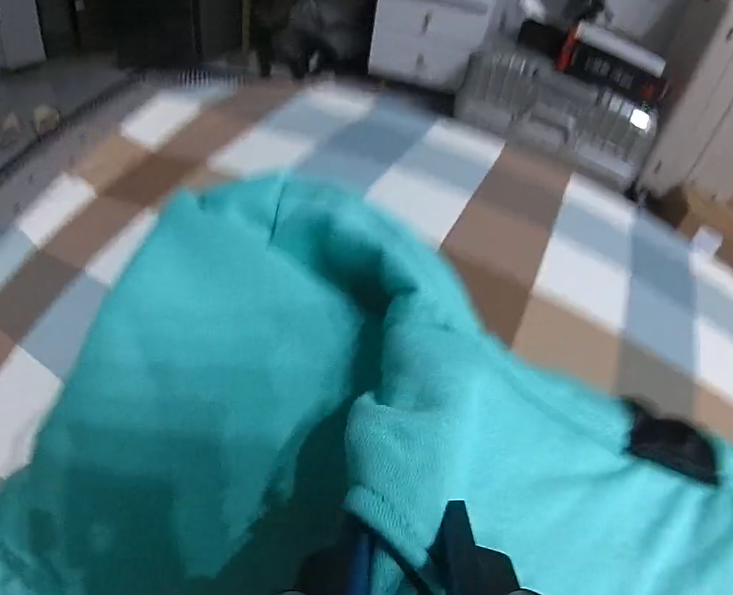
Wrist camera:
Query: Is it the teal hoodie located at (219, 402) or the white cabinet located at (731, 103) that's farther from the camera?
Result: the white cabinet
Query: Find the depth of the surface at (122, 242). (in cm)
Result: 24 centimetres
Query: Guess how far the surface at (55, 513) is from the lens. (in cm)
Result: 13 centimetres
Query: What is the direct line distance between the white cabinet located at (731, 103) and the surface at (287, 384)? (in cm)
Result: 125 centimetres
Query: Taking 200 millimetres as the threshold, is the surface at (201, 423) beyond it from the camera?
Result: no
